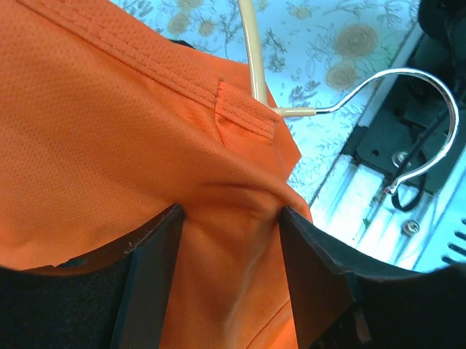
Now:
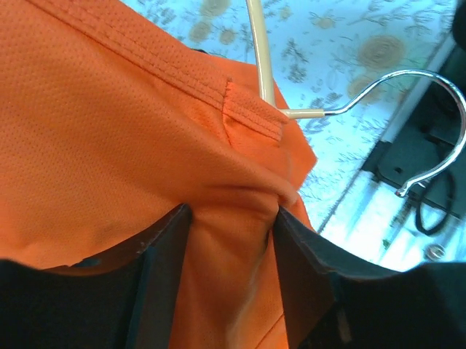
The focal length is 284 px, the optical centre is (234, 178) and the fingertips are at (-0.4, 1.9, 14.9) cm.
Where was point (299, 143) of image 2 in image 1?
[287, 139]
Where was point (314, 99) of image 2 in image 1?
[294, 88]
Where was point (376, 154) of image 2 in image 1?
[354, 138]
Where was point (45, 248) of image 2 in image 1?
[39, 247]
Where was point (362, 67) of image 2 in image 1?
[338, 55]
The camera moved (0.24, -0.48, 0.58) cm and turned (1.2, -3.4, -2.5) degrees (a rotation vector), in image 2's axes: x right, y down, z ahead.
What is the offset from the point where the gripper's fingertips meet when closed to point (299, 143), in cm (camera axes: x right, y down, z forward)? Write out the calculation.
Same point in image 1: (287, 139)
Lens distortion: small
With the camera's turn undone = (287, 139) rotated by (-1.2, 3.4, 2.5) degrees = (306, 147)
Shift in x = 306 - 299 = 7 px, too small to triangulate
Estimated depth: about 15.3 cm
Right of the camera = (x - centre x) * depth / focal length = (299 - 234) * 15.3 / 284 = 3.5 cm
Down from the camera = (y - centre y) * depth / focal length = (143 - 178) * 15.3 / 284 = -1.9 cm
From the fingertips = (right, down, depth) - fingertips = (3.5, -1.9, 15.3) - (-0.4, 1.9, 14.9) = (3.9, -3.8, 0.4) cm
Would the fingertips close on that exact spot? no
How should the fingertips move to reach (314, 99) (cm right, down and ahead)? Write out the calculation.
Same point in image 1: (294, 88)
Lens distortion: small
With the camera's turn undone = (294, 88) rotated by (-1.2, 3.4, 2.5) degrees = (315, 96)
Shift in y = 96 - 99 = -3 px, too small to triangulate
Estimated depth: about 27.0 cm
Right of the camera = (x - centre x) * depth / focal length = (314 - 234) * 27.0 / 284 = 7.6 cm
Down from the camera = (y - centre y) * depth / focal length = (99 - 178) * 27.0 / 284 = -7.5 cm
From the fingertips = (right, down, depth) - fingertips = (7.6, -7.5, 27.0) - (-0.4, 1.9, 14.9) = (8.0, -9.4, 12.1) cm
Would the fingertips close on that exact spot? no
